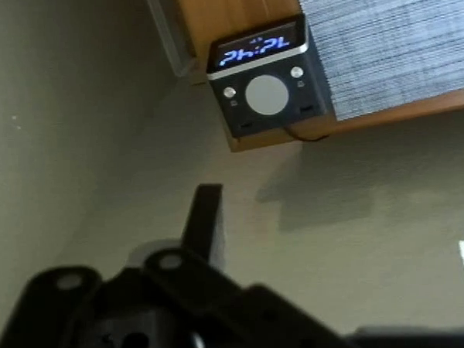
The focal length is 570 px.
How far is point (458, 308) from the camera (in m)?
0.456
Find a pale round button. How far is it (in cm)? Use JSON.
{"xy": [267, 96], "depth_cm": 51.7}
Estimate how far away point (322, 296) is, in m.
0.511
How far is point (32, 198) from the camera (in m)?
0.675
